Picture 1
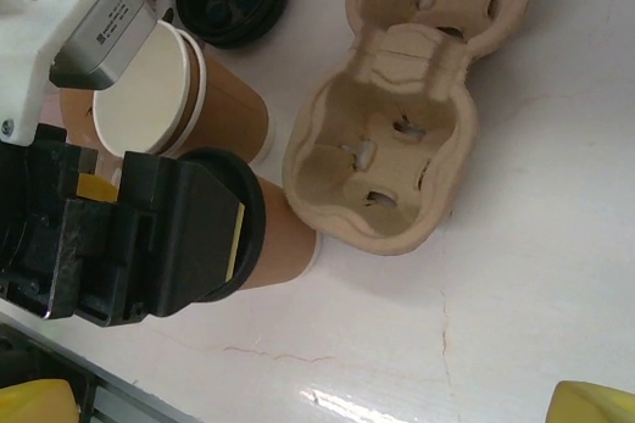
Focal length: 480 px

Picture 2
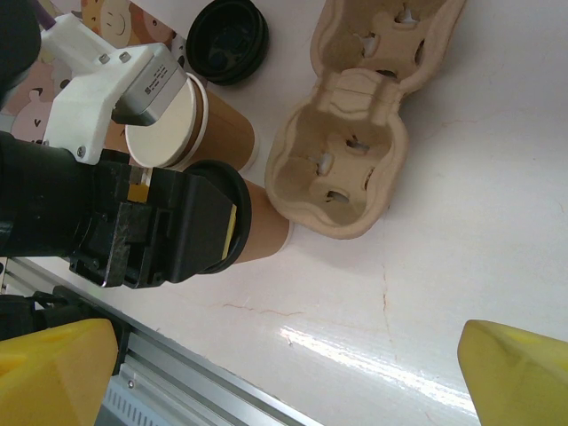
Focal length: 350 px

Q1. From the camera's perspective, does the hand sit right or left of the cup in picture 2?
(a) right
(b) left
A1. (a)

